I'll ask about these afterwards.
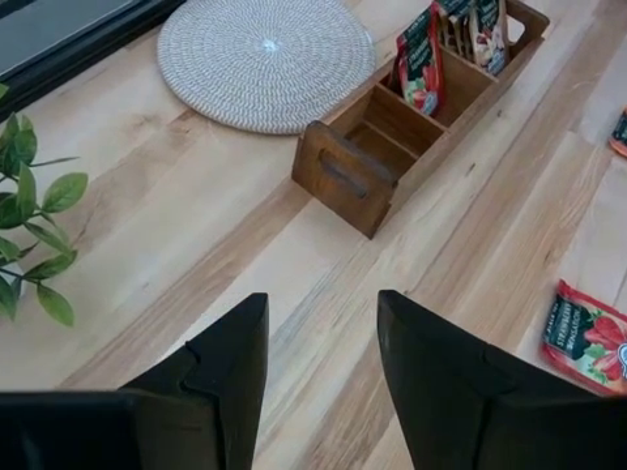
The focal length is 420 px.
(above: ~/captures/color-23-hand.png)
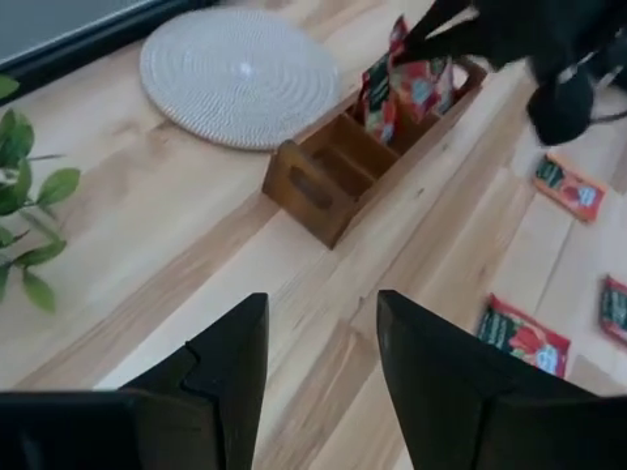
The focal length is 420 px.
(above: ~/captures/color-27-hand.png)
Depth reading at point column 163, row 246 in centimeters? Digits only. 30.6
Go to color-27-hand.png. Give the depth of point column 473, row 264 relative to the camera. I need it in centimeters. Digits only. 38.0
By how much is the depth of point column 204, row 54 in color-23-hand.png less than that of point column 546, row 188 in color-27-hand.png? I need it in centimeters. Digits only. 8.6
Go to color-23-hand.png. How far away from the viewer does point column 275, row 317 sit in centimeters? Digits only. 27.5
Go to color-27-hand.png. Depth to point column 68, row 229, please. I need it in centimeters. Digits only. 29.1
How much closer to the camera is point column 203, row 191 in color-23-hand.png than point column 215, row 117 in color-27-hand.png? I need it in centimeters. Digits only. 6.3
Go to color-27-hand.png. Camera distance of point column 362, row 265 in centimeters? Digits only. 34.7
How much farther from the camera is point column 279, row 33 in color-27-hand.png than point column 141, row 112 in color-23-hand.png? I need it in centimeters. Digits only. 12.2
